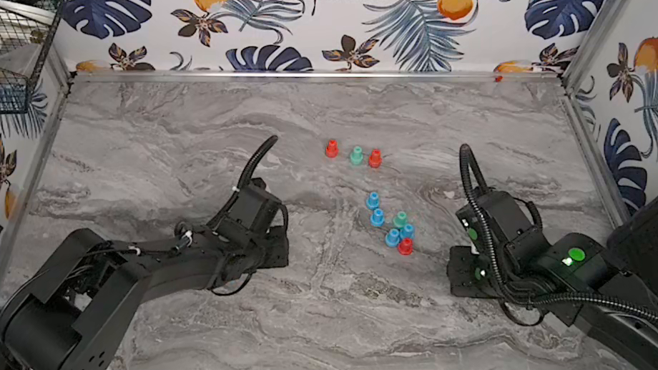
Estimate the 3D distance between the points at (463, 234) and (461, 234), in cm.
0.4
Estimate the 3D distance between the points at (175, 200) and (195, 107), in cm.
24.5
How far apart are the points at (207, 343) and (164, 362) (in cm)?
7.3
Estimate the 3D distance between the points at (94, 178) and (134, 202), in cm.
11.2
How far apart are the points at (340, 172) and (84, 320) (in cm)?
67.6
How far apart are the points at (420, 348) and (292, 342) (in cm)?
20.6
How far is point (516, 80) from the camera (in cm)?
127.2
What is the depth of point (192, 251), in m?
0.626
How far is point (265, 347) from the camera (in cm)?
85.9
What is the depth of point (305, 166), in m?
1.086
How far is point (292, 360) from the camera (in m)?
0.848
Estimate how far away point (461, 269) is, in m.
0.705
